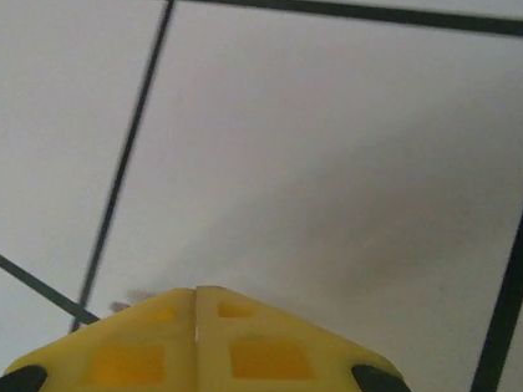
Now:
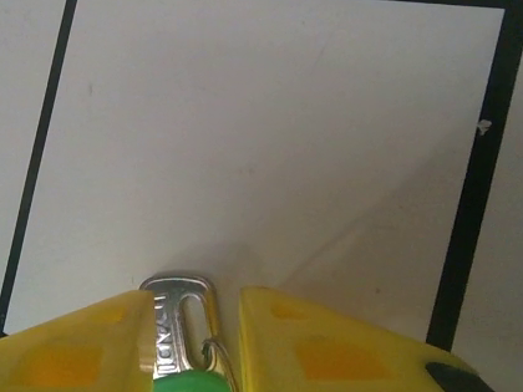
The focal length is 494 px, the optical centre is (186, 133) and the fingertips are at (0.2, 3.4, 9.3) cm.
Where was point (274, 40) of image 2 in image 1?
[354, 63]
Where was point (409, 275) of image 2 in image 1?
[472, 275]
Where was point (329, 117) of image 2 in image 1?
[402, 133]
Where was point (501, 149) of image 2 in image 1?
out of view
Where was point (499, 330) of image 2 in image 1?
out of view
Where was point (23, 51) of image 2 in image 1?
[116, 63]
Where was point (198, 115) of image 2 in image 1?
[280, 126]
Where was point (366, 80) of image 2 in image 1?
[439, 101]
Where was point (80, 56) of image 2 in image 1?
[171, 70]
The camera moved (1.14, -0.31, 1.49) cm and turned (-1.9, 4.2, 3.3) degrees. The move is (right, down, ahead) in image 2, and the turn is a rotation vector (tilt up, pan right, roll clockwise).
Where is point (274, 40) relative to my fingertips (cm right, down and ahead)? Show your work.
Same point in image 1: (354, 63)
Lens distortion: small
Without the rotation = (354, 63) rotated by (1.9, -4.2, -3.3) degrees = (311, 40)
Shift in x = 311 - 274 = 37 px
Pixels from centre = 311 - 186 = 125 px
Depth = (focal length * move right - pixels from centre * move ahead) / shift = (494 * 1.14 - 125 * 1.49) / 37 = (563.16 - 186.25) / 37 = 376.91 / 37 = 10.2 cm
Right of the camera = (x - centre x) * depth / focal length = (274 - 186) * 10.2 / 494 = 1.8 cm
Down from the camera = (y - centre y) * depth / focal length = (40 - 133) * 10.2 / 494 = -1.9 cm
Offset = (right, down, depth) - fingertips = (1.8, -1.9, 10.2) - (0.2, 3.4, 9.3) = (1.6, -5.3, 0.9) cm
Would the fingertips close on that exact spot? no
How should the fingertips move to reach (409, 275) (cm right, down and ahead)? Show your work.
Same point in image 1: (472, 275)
Lens distortion: small
Without the rotation = (472, 275) rotated by (1.9, -4.2, -3.3) degrees = (430, 237)
Shift in y = 237 - 275 = -38 px
Pixels from centre = 237 - 133 = 104 px
Depth = (focal length * move down - pixels from centre * move ahead) / shift = (494 * (-0.31) - 104 * 1.49) / (-38) = (-153.14 - 154.96) / (-38) = -308.1 / (-38) = 8.1 cm
Right of the camera = (x - centre x) * depth / focal length = (409 - 186) * 8.1 / 494 = 3.7 cm
Down from the camera = (y - centre y) * depth / focal length = (275 - 133) * 8.1 / 494 = 2.3 cm
Offset = (right, down, depth) - fingertips = (3.7, 2.3, 8.1) - (0.2, 3.4, 9.3) = (3.5, -1.1, -1.2) cm
Would the fingertips close on that exact spot? maybe
